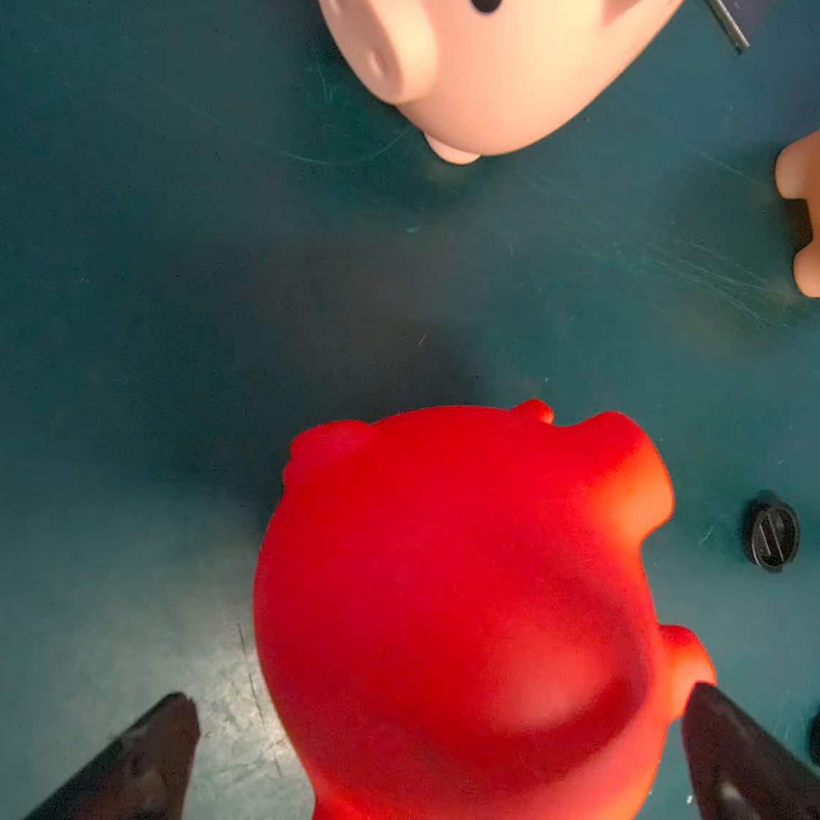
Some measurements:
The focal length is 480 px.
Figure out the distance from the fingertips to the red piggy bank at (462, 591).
1.8 cm.
